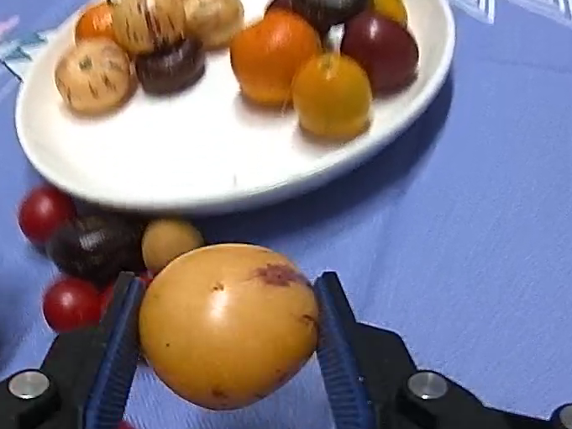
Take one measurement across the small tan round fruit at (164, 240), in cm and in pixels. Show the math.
Actual span ≈ 2.3 cm
Endpoints: (142, 254), (191, 225)
Span in pixels = √((191 - 142)² + (254 - 225)²) = 57 px
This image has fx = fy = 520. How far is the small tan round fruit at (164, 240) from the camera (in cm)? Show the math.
Distance from the camera = focal length × actual span / span in pixels = 520 × 2.3 / 57 = 21.0 cm
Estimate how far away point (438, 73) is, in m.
0.218
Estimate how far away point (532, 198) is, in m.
0.198
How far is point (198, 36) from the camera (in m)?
0.311
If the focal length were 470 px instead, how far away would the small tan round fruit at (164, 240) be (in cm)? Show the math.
Distance from the camera = focal length × actual span / span in pixels = 470 × 2.3 / 57 = 19.0 cm
